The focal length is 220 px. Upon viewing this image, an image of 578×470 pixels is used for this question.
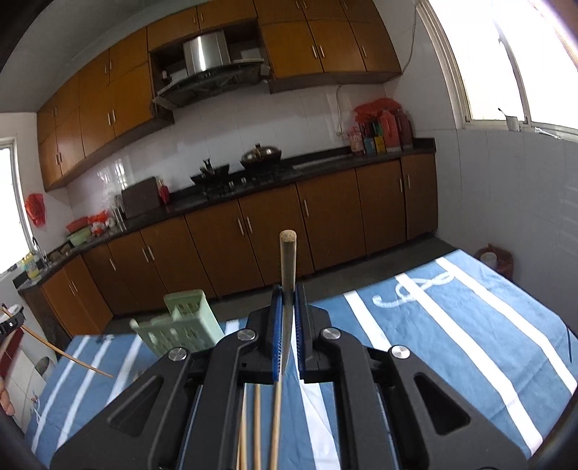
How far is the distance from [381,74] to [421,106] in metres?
0.44

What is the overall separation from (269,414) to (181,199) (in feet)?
6.06

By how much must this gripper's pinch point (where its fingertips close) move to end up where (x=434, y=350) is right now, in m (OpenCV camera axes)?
(0.236, 0.153, 0.142)

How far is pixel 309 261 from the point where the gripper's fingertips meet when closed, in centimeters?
151.2

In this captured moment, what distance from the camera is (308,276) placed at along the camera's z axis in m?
1.72

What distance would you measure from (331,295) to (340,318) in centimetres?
109.0

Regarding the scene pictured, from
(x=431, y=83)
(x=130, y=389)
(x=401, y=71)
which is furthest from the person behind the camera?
(x=401, y=71)

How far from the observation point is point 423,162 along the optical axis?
147.0 centimetres

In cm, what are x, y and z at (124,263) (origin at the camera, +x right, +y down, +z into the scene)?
(-130.8, 22.5, 141.6)

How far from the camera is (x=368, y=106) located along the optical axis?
5.573 ft

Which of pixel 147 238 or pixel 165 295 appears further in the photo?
pixel 165 295

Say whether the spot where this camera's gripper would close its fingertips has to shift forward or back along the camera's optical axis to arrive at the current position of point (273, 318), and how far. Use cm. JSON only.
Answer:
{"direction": "back", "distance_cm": 3.7}

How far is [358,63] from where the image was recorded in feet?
4.42

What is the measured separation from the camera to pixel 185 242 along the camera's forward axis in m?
1.44

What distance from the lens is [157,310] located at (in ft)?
5.41

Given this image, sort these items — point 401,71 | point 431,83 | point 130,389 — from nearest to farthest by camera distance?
point 130,389
point 431,83
point 401,71

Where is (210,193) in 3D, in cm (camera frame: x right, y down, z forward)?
(-57.3, -30.6, 154.6)

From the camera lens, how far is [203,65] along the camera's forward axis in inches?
49.65

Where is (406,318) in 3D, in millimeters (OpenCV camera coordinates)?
(223, 158, 361)

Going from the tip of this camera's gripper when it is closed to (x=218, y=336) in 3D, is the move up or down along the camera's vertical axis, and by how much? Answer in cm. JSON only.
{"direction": "down", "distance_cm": 13.1}

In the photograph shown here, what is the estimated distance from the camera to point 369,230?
160.7 cm

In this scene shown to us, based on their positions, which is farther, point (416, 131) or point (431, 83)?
point (416, 131)

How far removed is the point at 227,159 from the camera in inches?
72.55

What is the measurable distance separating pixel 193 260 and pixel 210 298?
347mm

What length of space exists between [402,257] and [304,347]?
1794 millimetres

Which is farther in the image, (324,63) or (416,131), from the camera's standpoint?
(416,131)

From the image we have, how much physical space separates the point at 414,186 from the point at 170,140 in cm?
212.3
